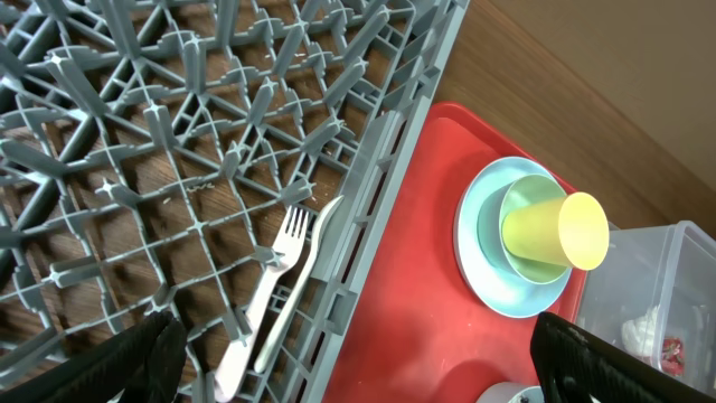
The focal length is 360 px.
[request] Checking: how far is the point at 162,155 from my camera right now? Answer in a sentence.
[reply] The depth is 293 mm.
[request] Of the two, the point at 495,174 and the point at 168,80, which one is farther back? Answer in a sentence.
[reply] The point at 495,174 is deeper.
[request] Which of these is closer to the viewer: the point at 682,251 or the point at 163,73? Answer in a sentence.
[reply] Pretty sure it's the point at 163,73.
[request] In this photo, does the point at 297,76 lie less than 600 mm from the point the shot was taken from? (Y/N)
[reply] Y.
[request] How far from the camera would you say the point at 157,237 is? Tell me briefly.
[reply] Roughly 288 mm.
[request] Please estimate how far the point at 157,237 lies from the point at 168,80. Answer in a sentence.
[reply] That's roughly 129 mm.
